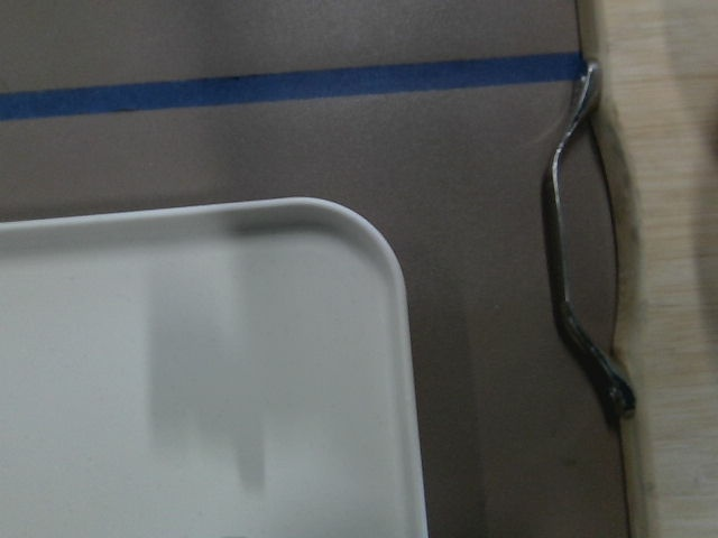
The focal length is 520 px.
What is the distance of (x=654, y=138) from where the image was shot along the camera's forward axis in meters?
0.17

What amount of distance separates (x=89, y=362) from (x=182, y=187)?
0.229 feet

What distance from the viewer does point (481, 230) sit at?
0.18m

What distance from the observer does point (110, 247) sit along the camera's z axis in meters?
0.18

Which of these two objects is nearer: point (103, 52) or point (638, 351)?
point (638, 351)

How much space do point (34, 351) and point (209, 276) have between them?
0.07m

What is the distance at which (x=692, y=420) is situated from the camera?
161 millimetres

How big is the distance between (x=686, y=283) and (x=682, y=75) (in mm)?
66

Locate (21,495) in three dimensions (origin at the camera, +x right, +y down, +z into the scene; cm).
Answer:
(-11.9, 8.1, 18.2)

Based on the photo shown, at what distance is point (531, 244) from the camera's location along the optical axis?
0.592 ft

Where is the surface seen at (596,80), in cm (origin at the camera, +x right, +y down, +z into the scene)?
(7.7, -6.2, 17.0)

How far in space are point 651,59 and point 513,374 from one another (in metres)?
0.11

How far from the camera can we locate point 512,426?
17.8 cm

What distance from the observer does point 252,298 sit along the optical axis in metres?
0.18

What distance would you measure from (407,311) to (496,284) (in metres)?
0.03

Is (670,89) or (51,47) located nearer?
(670,89)

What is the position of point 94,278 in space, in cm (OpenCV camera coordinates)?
(-9.4, 0.4, 18.4)

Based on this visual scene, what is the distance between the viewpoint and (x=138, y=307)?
183 mm

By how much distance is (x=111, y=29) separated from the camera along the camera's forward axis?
0.616 feet

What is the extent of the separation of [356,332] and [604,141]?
10.6cm
